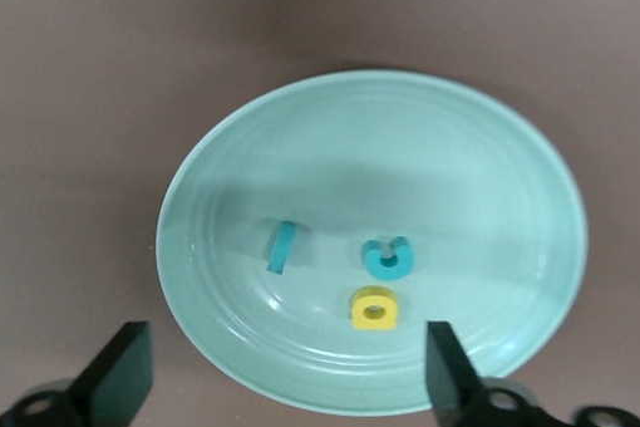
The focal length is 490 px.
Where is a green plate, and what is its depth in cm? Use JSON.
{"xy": [491, 157], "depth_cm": 21.9}
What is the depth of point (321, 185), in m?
0.230
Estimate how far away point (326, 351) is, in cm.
27.1
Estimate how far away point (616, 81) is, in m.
0.210
